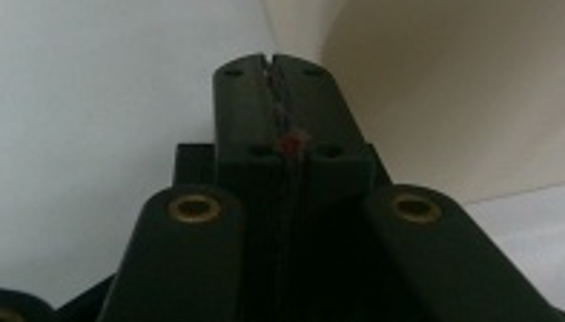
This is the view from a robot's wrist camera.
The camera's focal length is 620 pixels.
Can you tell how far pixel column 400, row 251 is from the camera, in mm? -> roughly 68 millimetres
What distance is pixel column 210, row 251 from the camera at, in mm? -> roughly 64 millimetres
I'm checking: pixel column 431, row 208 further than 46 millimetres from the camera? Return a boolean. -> true
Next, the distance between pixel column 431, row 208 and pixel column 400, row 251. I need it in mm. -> roughly 10 millimetres
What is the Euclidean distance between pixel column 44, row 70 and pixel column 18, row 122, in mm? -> roughly 15 millimetres
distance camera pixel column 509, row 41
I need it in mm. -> roughly 90 millimetres
